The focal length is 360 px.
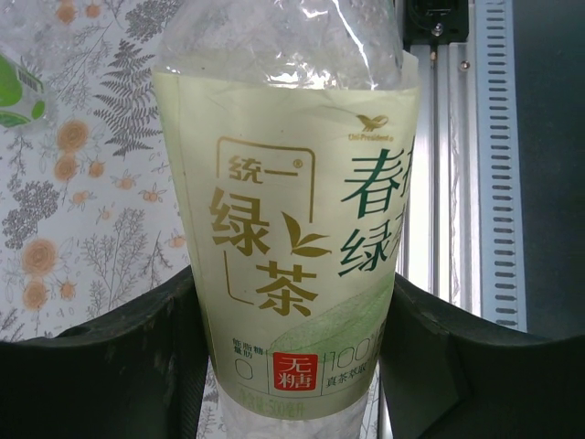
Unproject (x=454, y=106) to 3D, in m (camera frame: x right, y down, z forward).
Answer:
(0.180, -0.124, 0.387)

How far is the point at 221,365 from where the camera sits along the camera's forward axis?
10.8 cm

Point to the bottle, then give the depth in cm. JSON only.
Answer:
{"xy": [292, 230], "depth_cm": 7.2}

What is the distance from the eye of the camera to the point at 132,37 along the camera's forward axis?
44.9 centimetres

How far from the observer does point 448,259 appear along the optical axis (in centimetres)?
35.5

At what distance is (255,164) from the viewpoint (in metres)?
0.066

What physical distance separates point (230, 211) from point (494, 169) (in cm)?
37.5

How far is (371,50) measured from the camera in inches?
2.52

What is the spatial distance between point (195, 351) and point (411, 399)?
66 mm

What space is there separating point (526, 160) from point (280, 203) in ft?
1.284

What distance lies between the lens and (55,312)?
1.260 ft

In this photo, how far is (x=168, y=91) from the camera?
0.068 meters

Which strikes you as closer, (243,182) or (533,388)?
(533,388)

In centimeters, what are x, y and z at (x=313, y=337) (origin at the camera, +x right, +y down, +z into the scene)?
(0.6, 2.9, 8.8)

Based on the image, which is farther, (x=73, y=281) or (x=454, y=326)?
(x=73, y=281)

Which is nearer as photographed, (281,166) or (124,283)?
(281,166)

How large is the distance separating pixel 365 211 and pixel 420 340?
0.113 ft

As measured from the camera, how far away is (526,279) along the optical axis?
1.127 ft
